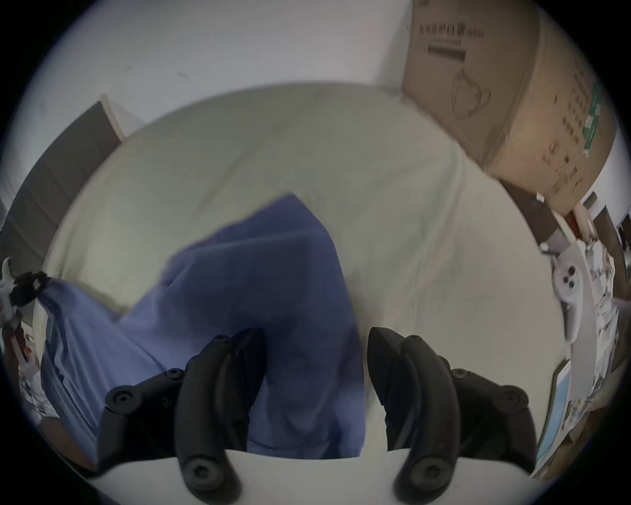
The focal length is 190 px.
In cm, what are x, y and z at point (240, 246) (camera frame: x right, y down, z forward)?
(-5.8, -0.5, 13.7)

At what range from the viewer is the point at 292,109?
0.271 meters

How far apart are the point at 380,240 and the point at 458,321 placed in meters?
0.088

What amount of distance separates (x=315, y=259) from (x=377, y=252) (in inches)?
1.77

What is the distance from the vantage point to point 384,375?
0.273ft

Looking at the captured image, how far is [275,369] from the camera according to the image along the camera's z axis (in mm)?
110

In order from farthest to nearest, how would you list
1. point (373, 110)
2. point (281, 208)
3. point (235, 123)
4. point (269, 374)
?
point (373, 110) → point (235, 123) → point (281, 208) → point (269, 374)

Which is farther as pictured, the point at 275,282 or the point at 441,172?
the point at 441,172

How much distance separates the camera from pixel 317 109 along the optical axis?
10.65 inches

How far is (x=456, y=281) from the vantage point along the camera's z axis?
120 millimetres

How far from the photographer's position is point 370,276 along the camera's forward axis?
0.122m

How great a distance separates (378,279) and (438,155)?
0.232m

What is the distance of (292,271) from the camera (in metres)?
0.132

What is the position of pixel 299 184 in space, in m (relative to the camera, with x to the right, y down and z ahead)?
(-0.014, -0.063, 0.165)

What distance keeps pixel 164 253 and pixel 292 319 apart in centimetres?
12.5

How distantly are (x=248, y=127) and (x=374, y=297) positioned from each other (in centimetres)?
29.4

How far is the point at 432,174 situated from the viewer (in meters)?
0.184

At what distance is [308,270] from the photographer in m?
0.132

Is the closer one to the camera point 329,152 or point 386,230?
point 386,230

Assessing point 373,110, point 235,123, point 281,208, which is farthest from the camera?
point 373,110

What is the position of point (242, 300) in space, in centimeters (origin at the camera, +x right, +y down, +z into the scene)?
(-5.3, 3.5, 12.8)

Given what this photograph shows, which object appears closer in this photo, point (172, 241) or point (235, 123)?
point (172, 241)

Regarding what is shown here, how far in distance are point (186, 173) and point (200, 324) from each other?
182 mm
